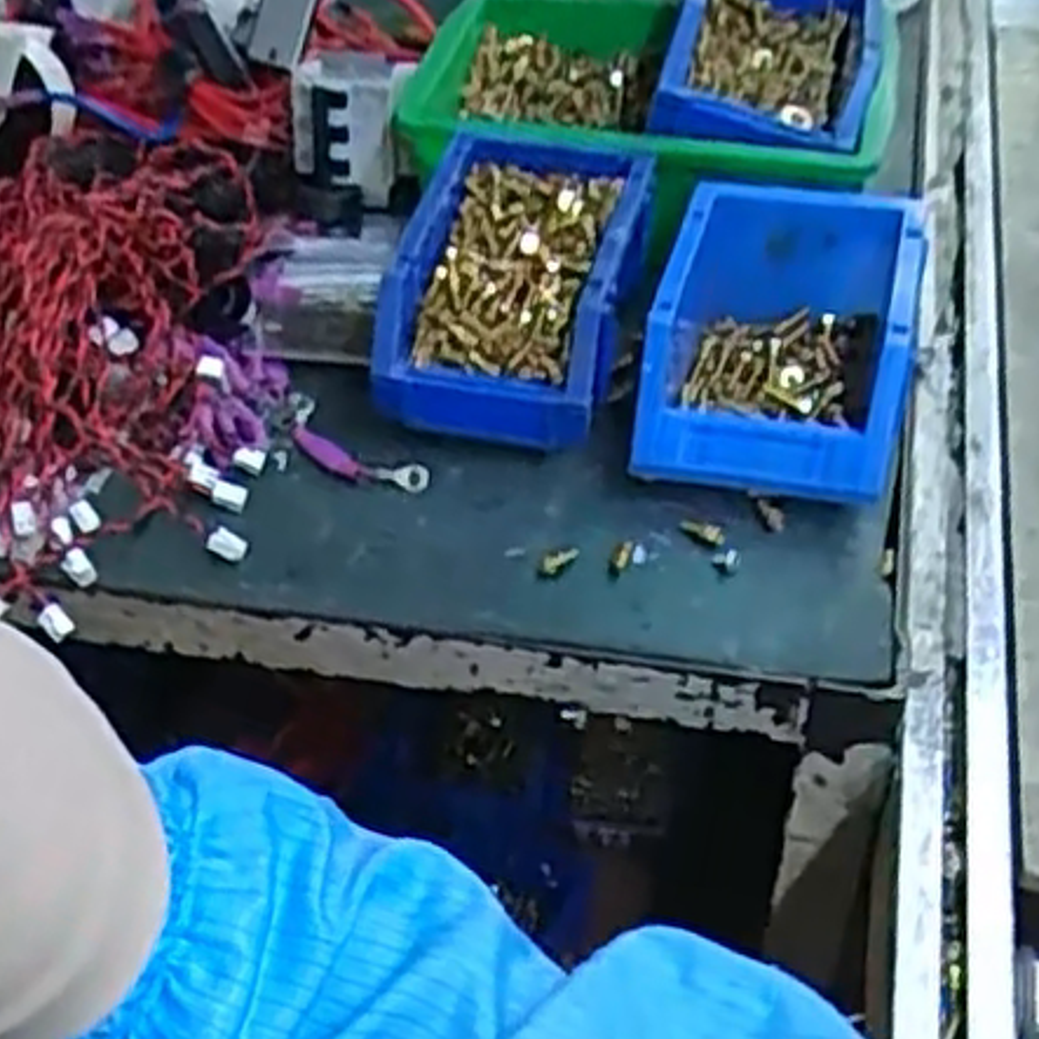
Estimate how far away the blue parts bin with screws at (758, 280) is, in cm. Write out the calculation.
Opposite edges: (798, 190), (760, 495)
True size ≈ 14.1 cm
Size in the image = √((798 - 760)² + (495 - 190)²) = 307 px
Focal length ≈ 1380 px
Depth = focal length × true size / size in the image = 1380 × 14.1 / 307 = 63.4 cm
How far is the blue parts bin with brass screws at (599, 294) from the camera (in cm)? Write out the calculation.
Opposite edges: (534, 141), (481, 443)
True size ≈ 14.9 cm
Size in the image = √((534 - 481)² + (443 - 141)²) = 307 px
Depth = focal length × true size / size in the image = 1380 × 14.9 / 307 = 67.0 cm
